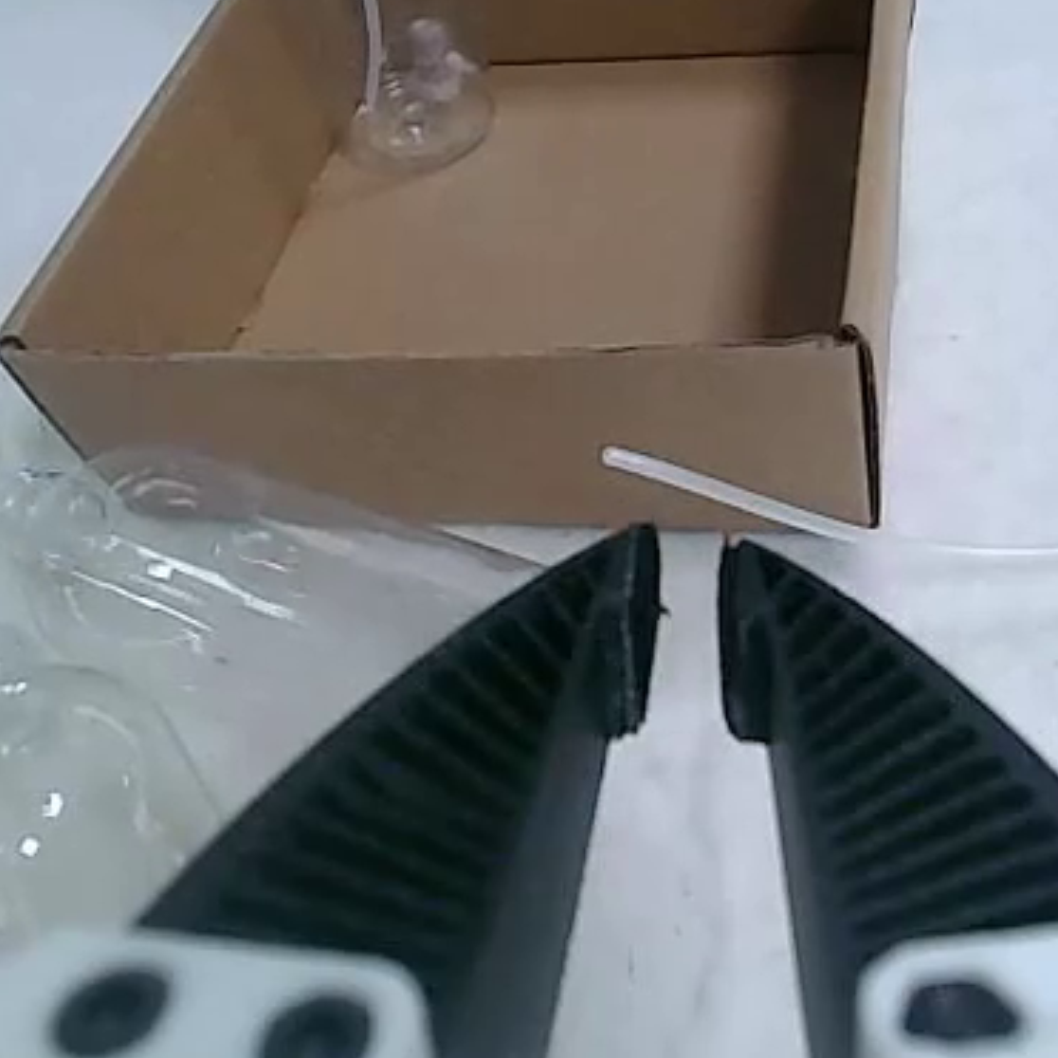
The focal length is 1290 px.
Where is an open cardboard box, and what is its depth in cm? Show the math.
Pixel: (462, 428)
Opposite edges: (101, 180), (897, 198)
Apparent span = √((897 - 101)² + (198 - 180)²) = 796 px
Actual span ≈ 14.7 cm
Distance = focal length × actual span / apparent span = 1290 × 14.7 / 796 = 23.8 cm
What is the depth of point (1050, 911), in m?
0.08
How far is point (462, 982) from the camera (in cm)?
7.9
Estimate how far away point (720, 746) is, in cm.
21.3
